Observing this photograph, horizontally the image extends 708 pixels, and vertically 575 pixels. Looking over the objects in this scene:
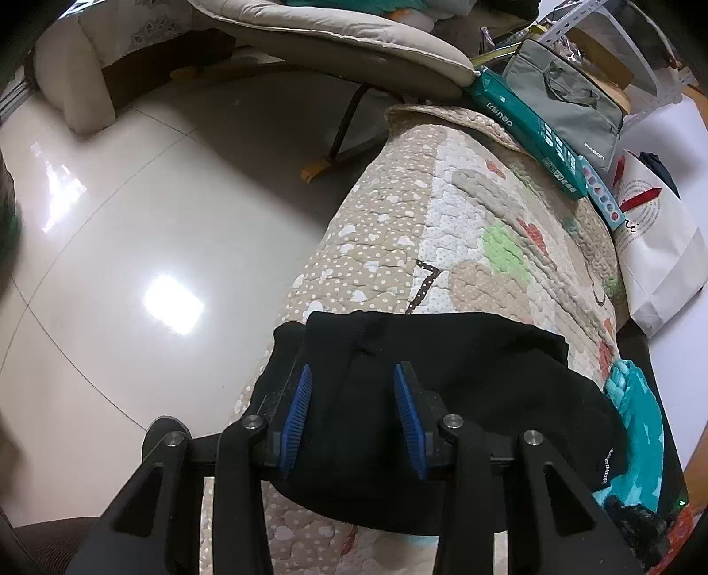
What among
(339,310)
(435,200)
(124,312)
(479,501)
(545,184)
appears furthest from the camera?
(545,184)

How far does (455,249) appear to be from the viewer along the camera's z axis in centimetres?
24.7

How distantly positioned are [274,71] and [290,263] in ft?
2.897

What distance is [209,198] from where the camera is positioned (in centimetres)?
52.6

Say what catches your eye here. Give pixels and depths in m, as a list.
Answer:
- quilted beige patterned cover (463,230): 0.262 m

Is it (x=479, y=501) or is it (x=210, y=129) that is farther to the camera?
(x=210, y=129)

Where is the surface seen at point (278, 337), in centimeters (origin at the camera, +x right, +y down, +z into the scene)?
(-4.6, 2.5, 16.4)

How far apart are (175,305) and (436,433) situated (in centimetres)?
51.1

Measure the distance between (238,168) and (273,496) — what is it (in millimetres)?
675

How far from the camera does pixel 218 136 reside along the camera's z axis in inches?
23.00

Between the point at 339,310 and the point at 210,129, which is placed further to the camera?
the point at 210,129

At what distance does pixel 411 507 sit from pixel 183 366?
44.8 cm

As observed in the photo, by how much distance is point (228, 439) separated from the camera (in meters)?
0.064

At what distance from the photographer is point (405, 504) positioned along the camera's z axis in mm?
107

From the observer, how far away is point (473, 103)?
37.8 cm

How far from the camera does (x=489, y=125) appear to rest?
378 millimetres

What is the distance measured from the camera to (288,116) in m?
0.716

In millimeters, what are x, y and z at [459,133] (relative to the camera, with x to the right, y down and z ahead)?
(179, -275, 369)
